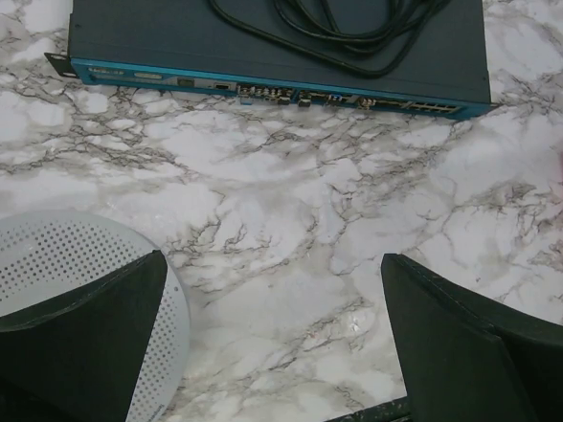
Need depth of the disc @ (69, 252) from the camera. ~35.2 cm.
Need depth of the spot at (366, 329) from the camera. ~40.7 cm.
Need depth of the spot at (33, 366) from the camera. ~7.2 cm.
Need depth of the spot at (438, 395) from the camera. ~9.5 cm.
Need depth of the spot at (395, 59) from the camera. ~40.3 cm.
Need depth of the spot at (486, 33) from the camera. ~49.8 cm.
